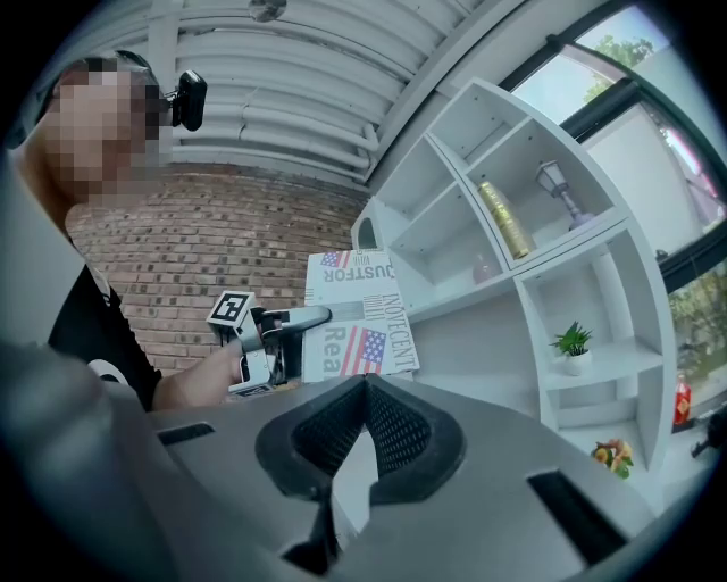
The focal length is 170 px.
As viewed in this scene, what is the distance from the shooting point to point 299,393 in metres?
0.077

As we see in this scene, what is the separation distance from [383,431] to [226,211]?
4.211 feet

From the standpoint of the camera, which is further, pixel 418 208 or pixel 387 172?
pixel 387 172

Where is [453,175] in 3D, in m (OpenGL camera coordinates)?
(0.277, 0.359, -0.444)

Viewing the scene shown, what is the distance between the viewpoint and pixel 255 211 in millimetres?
935

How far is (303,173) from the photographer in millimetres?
1248

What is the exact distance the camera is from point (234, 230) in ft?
2.745

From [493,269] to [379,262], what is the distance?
0.312m

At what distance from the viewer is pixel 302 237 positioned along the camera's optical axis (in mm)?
1038

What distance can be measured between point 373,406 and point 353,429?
2.0cm

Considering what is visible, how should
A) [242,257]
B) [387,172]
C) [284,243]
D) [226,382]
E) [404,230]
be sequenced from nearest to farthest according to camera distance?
1. [226,382]
2. [404,230]
3. [242,257]
4. [284,243]
5. [387,172]

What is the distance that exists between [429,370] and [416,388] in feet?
2.950

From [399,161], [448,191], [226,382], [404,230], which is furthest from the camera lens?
[399,161]

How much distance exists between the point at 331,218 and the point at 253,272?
0.670 m

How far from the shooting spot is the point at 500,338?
558 millimetres

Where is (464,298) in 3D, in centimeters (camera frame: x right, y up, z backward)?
(29.2, -2.3, -46.6)

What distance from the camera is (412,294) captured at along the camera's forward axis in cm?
71.2

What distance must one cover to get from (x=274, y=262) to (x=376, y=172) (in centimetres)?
129.9

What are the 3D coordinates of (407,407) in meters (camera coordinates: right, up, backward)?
(0.019, -0.052, -0.066)

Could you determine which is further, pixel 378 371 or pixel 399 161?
pixel 399 161

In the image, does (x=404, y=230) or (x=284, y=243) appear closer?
(x=404, y=230)

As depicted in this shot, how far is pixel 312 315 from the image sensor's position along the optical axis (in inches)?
10.00

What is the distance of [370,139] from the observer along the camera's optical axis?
1.097 meters
